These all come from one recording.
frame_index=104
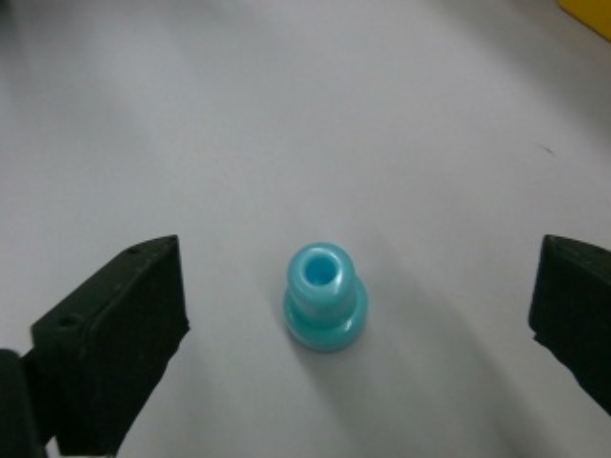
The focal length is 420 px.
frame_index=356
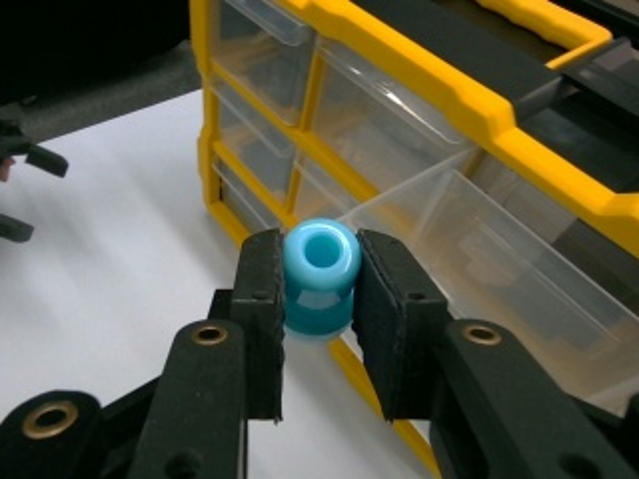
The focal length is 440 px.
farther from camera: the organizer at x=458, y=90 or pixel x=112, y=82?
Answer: Pixel x=112, y=82 is further.
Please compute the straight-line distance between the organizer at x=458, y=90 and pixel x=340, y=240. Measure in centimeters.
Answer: Somewhere around 14.3 centimetres.
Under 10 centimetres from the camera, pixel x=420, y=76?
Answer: No
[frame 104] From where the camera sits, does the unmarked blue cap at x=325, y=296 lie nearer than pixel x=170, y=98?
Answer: Yes
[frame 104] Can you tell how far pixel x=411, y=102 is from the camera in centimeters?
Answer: Estimated at 17.8 centimetres.
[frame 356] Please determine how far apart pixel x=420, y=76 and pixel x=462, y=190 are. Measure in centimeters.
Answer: They're about 6.1 centimetres apart.
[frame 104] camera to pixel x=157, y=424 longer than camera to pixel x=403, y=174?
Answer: No
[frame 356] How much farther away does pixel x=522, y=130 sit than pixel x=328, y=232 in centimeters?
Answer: Pixel x=522, y=130 is 10.9 centimetres farther back.
